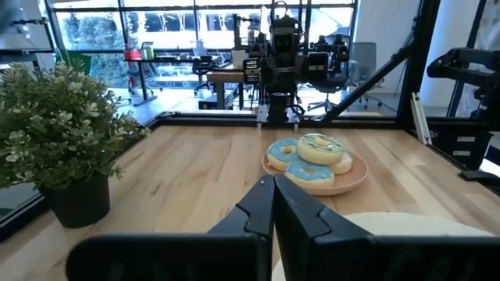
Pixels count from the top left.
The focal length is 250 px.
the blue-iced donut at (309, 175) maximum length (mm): 78
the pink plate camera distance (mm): 443
